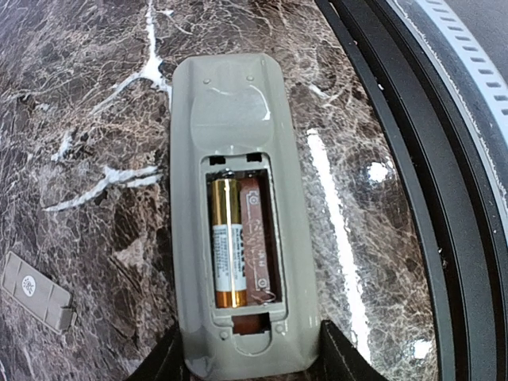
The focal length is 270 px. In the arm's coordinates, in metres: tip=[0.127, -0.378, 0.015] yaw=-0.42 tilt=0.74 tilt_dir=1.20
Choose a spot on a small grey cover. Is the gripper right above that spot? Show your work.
Small grey cover: pixel (43, 298)
Going straight down, the gripper lands at: (253, 335)
Gap right in the image ≈ -0.106 m
Gap up in the image ≈ 0.004 m
Image right, in the arm's axes = (cos(yaw), sin(yaw)) = (cos(-0.42), sin(-0.42)) = (0.913, -0.408)
Image up, in the arm's axes = (-sin(yaw), cos(yaw)) = (0.408, 0.913)
Move = gap right × image right + gap up × image up = -0.106 × (0.913, -0.408) + 0.004 × (0.408, 0.913) = (-0.095, 0.047) m
Target = tip + move = (0.127, -0.378) + (-0.095, 0.047) = (0.032, -0.331) m
Length of the move = √((-0.095)² + 0.047²) = 0.106 m
Lined up (within 0.02 m)? 0.106 ≥ 0.02, so no
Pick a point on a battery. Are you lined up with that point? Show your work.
Battery: pixel (226, 213)
Going straight down, the gripper lands at: (253, 335)
Gap right in the image ≈ -0.008 m
Gap up in the image ≈ 0.042 m
Image right, in the arm's axes = (cos(yaw), sin(yaw)) = (cos(-0.42), sin(-0.42)) = (0.913, -0.408)
Image up, in the arm's axes = (-sin(yaw), cos(yaw)) = (0.408, 0.913)
Move = gap right × image right + gap up × image up = -0.008 × (0.913, -0.408) + 0.042 × (0.408, 0.913) = (0.010, 0.042) m
Target = tip + move = (0.127, -0.378) + (0.010, 0.042) = (0.137, -0.336) m
Length of the move = √(0.010² + 0.042²) = 0.043 m
Lined up (within 0.02 m)? 0.043 ≥ 0.02, so no
